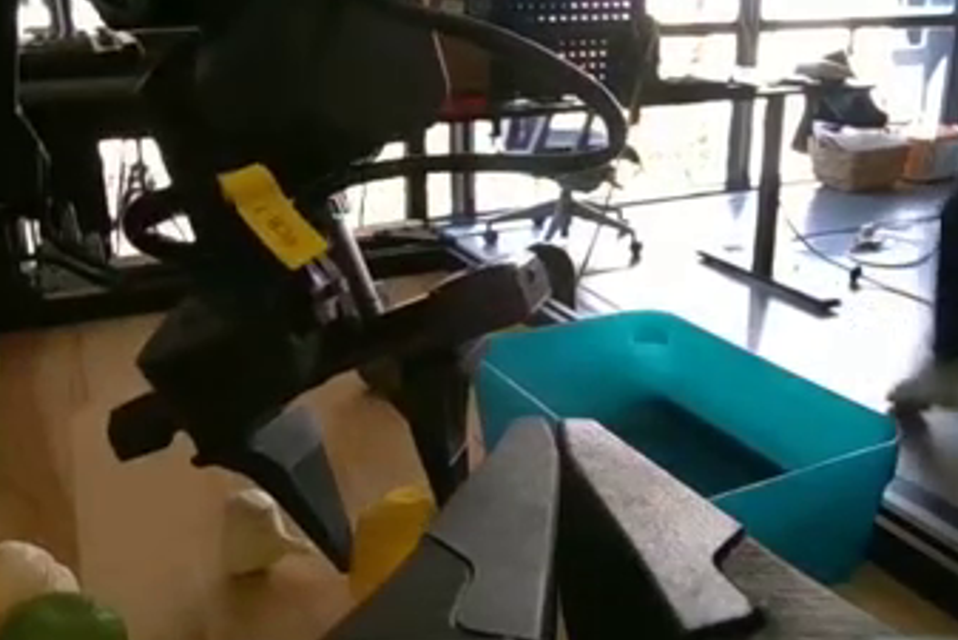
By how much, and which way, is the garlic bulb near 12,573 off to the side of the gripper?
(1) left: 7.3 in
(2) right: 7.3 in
1
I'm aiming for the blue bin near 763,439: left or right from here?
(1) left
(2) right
2
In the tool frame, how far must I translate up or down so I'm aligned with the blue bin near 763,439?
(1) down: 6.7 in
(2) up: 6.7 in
1
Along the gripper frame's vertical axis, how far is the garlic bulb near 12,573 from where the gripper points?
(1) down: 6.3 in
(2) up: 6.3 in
1
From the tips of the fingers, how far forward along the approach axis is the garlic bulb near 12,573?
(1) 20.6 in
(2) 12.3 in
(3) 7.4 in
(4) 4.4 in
3
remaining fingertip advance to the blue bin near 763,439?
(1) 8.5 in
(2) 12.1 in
2
